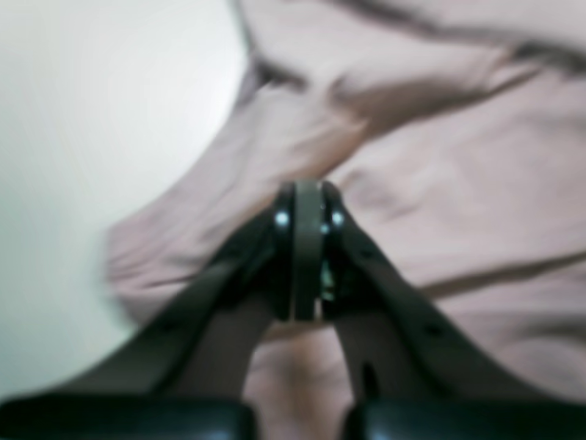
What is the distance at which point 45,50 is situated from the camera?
0.723 ft

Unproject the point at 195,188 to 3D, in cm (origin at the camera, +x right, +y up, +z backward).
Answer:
(-6.0, 1.9, -20.4)

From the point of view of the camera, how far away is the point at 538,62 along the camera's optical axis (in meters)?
0.217

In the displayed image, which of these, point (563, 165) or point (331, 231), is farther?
point (563, 165)

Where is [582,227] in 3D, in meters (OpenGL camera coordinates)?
(0.177, -0.005, -0.197)

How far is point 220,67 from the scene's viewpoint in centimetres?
22.3

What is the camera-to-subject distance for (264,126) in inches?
8.29

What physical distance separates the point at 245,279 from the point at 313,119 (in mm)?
152

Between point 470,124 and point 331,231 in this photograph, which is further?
point 470,124

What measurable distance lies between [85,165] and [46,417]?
201 millimetres

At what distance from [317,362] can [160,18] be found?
0.805 ft

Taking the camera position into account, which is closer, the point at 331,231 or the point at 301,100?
the point at 331,231

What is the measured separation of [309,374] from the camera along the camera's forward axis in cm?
18.7

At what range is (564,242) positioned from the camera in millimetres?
195

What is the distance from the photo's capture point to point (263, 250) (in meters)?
0.090

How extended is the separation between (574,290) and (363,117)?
0.161 meters

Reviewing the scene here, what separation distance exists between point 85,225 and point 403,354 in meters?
0.201

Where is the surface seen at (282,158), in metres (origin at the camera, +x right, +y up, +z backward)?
(-0.007, 0.038, -0.208)

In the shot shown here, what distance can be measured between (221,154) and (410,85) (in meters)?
0.125

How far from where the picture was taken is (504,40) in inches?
8.73

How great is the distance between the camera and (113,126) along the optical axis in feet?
0.697
